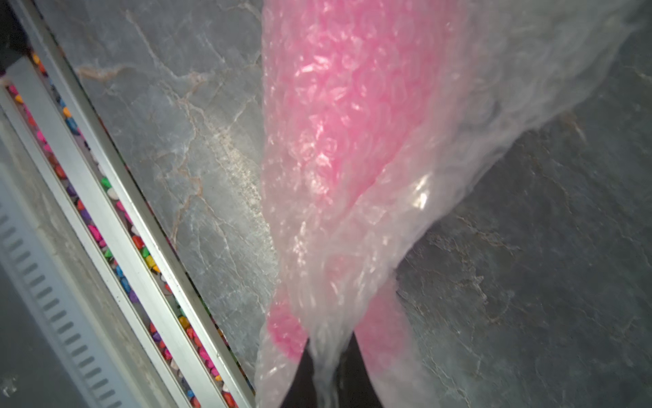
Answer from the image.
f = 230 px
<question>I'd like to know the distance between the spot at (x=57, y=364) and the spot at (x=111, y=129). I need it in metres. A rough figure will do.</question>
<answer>About 0.20 metres.</answer>
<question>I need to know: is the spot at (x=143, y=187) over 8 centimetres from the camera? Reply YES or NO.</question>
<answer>YES</answer>
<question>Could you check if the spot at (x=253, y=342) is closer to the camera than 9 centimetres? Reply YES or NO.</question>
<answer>NO</answer>
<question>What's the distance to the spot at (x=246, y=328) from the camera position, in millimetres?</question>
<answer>That's 184 millimetres.</answer>
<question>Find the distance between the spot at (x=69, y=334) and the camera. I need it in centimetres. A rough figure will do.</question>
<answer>Roughly 20 centimetres from the viewpoint.</answer>
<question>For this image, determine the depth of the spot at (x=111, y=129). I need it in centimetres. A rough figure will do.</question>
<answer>18 centimetres, roughly.</answer>
